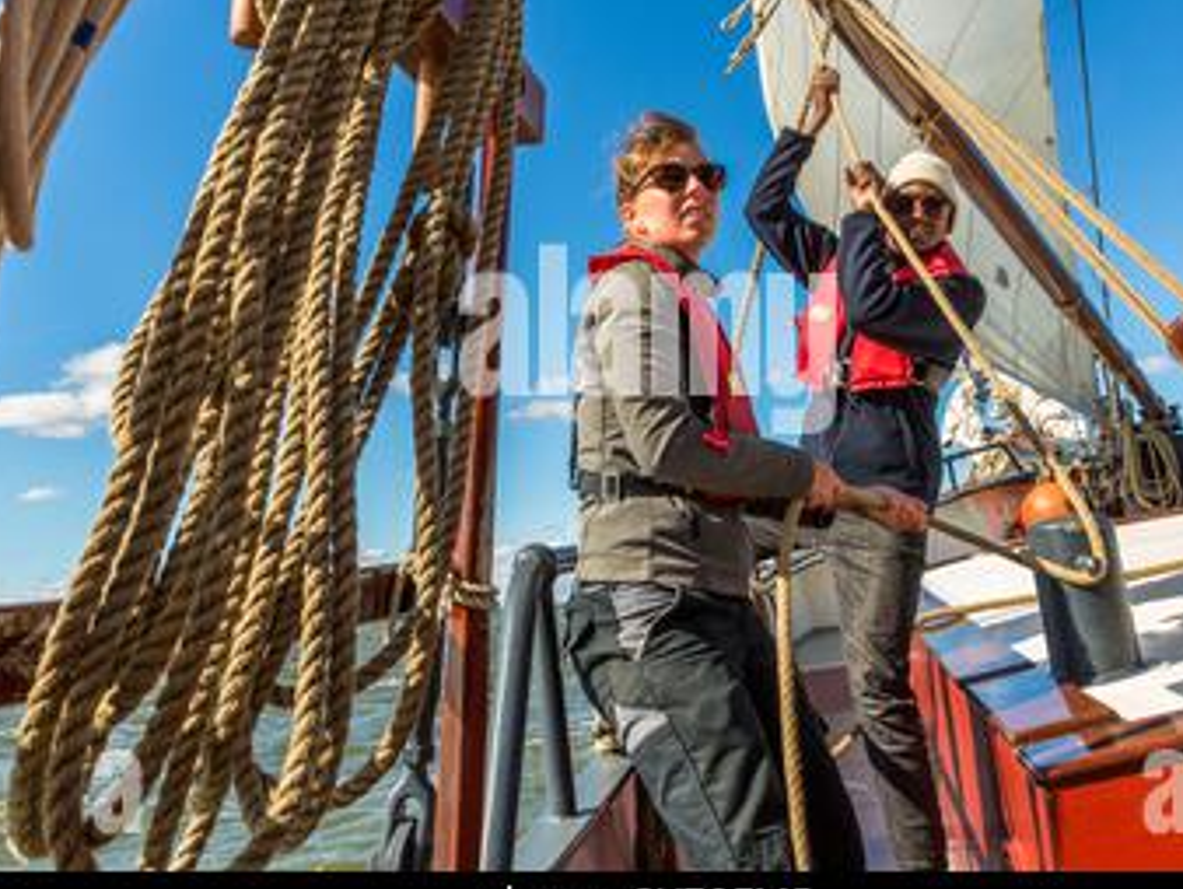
Length of the sunglasses at [680, 176] (meters)?
Answer: close to 0.16 m
From the camera, how far is the sunglasses at [680, 176] (meters)?
Answer: I'd say 2.01 m.
How long is the person wearing cap at [873, 425] in actual size (meters)?
Answer: Estimated 1.91 m.
Given the red safety harness at [701, 344] and the person wearing cap at [873, 425], return the one closer to the camera.
Answer: I'd say the red safety harness.
In three-dimensional space, how far apart are the person wearing cap at [873, 425] and the sunglasses at [680, 176] (meters)?
Answer: Approximately 0.88 m.
